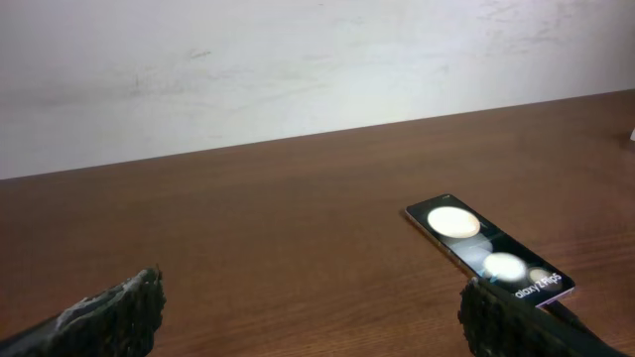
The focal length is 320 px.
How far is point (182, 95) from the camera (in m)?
0.55
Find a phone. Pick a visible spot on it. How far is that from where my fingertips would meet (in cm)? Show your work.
Where the fingertips would meet: pixel (315, 293), depth: about 9.5 cm
Phone: pixel (490, 254), depth: about 32.2 cm
Ahead = object depth - fingertip depth = 32.2 - 9.5 = 22.7 cm
Right of the fingertips: about 17.4 cm
Down from the fingertips: about 4.2 cm
Straight-line distance = sqrt(ahead^2 + right^2 + down^2) = sqrt(22.7^2 + 17.4^2 + 4.2^2) = 28.9 cm
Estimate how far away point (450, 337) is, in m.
0.26
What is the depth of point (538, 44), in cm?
63.2
